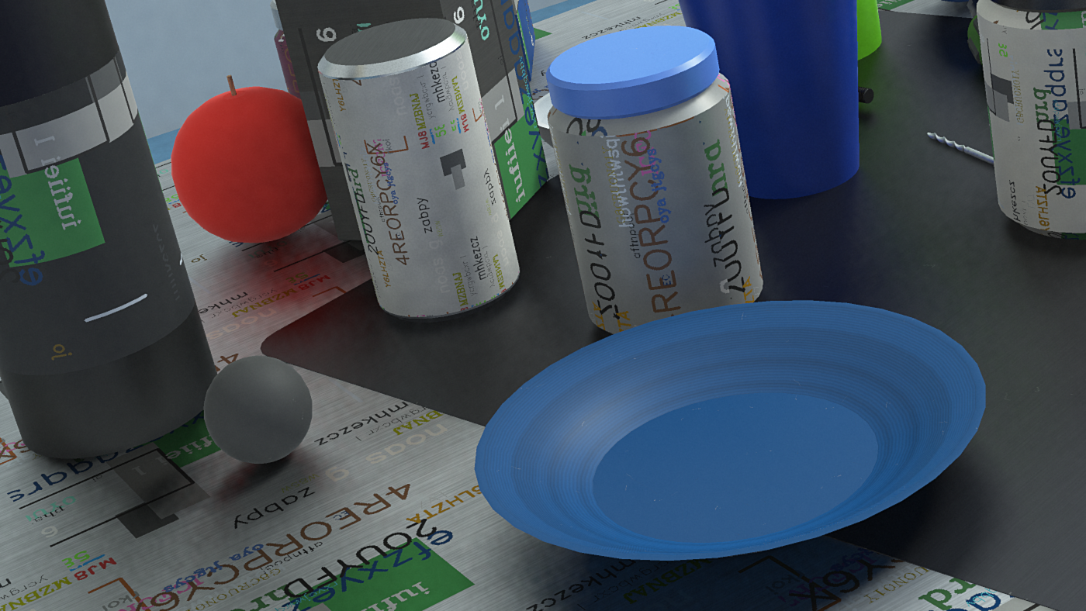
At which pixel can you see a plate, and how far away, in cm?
[730,430], 73.5 cm

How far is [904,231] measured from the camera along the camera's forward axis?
2.863 ft

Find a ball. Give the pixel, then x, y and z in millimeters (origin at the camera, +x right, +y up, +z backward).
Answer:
[257,409], at (-110, -40, -770)

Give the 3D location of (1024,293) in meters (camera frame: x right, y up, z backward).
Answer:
(0.192, 0.005, -0.796)

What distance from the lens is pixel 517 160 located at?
981mm

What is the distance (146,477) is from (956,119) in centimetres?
43.4

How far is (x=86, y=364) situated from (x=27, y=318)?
1.18 inches

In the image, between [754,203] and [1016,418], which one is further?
[754,203]

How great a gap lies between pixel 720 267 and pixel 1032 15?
15.9cm

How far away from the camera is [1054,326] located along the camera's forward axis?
2.515 feet

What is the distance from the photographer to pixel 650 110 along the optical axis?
77.5cm

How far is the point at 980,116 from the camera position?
97.6 centimetres

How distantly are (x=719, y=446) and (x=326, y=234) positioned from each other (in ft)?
1.127

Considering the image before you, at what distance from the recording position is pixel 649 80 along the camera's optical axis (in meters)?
0.770

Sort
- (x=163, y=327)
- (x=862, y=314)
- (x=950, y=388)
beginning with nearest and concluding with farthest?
(x=950, y=388)
(x=862, y=314)
(x=163, y=327)

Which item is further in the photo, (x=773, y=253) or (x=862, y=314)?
(x=773, y=253)

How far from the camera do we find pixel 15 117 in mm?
770

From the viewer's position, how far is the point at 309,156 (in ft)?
3.229

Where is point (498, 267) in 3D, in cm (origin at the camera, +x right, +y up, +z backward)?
(-2.0, 1.7, -88.3)
